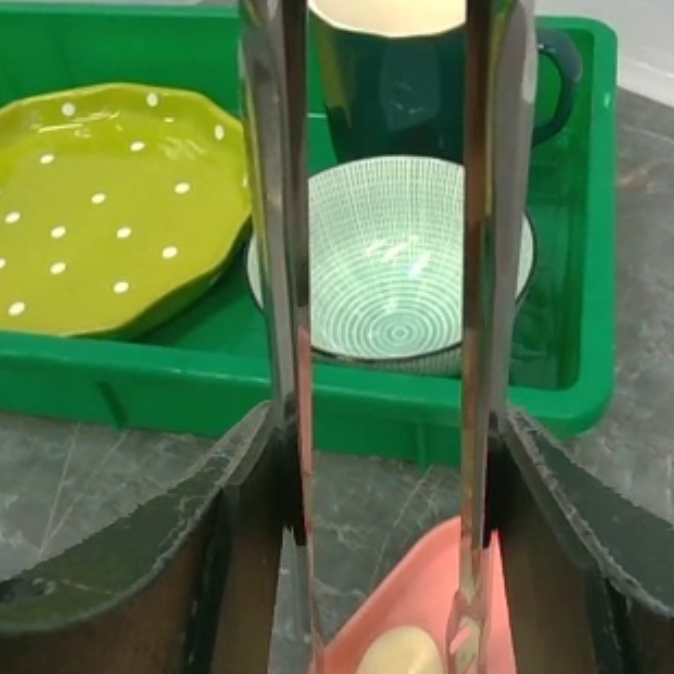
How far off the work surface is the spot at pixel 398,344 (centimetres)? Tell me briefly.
Its height is 1.8 cm.
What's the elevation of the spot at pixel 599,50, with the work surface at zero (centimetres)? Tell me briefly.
It's 6.3 cm up.
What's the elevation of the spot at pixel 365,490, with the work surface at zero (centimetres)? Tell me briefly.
Its height is 0.0 cm.
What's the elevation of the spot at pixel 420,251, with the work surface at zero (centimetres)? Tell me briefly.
It's 3.7 cm up.
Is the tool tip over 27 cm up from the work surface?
Nope.
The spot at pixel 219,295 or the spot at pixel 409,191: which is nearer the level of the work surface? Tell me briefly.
It's the spot at pixel 219,295.
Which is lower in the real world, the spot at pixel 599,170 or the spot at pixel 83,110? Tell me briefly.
The spot at pixel 83,110 is lower.
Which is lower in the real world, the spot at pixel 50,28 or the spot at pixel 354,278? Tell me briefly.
It's the spot at pixel 354,278.
